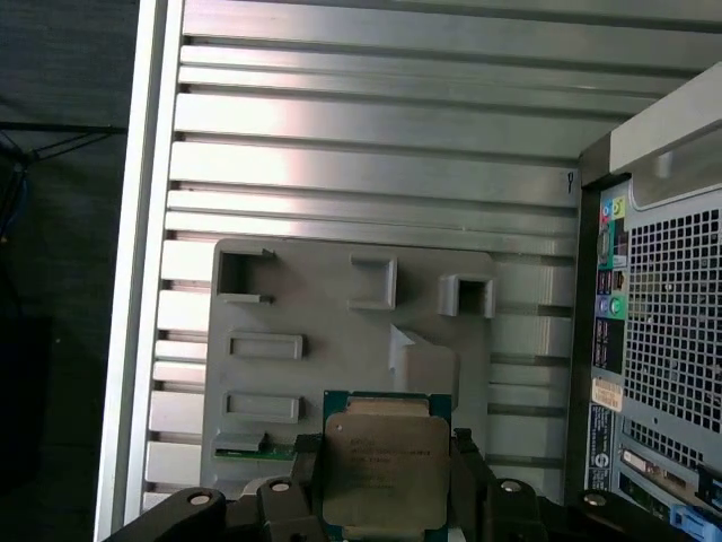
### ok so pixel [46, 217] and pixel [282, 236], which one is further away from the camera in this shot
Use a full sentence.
Between pixel [46, 217] and pixel [282, 236], the greater distance from the camera belongs to pixel [46, 217].

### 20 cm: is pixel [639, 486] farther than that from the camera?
yep

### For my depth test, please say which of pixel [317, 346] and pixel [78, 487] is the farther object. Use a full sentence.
Looking at pixel [317, 346] and pixel [78, 487], the one further back is pixel [78, 487].

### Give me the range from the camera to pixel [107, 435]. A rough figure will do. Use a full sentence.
The distance from the camera to pixel [107, 435] comes out to 35 cm.

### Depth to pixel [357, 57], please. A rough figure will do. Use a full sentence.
From the lens, pixel [357, 57] is about 36 cm away.

